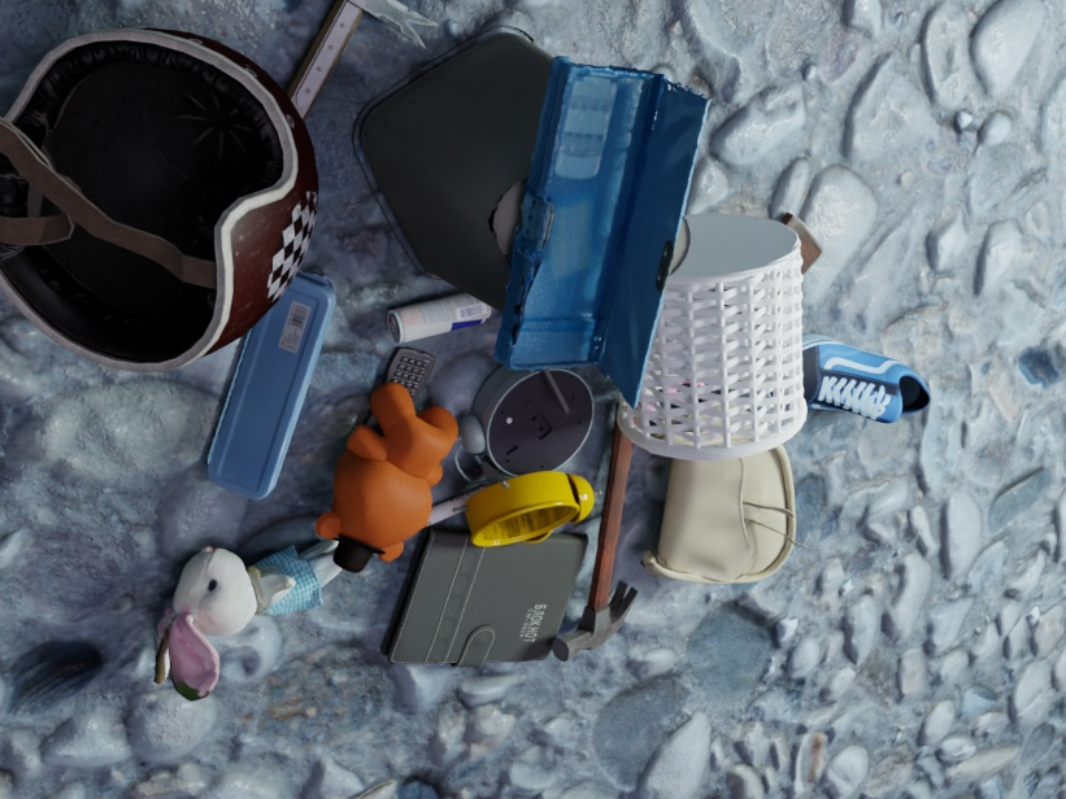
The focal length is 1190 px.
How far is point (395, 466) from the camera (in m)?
1.06
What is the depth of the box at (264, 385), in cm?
106.3
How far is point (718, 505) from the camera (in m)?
1.27
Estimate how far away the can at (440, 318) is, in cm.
111.3
